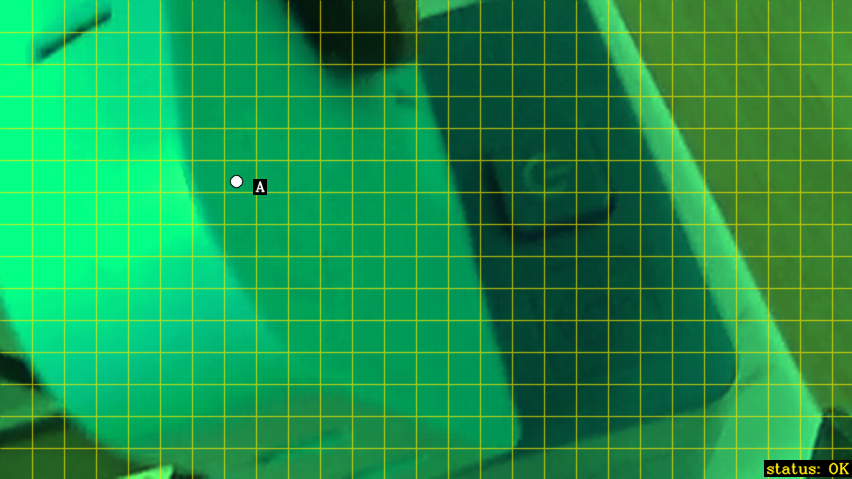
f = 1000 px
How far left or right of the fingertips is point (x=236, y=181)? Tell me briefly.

0.9 centimetres left, roughly.

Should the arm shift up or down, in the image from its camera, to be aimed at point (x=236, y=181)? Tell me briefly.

Looks like up.

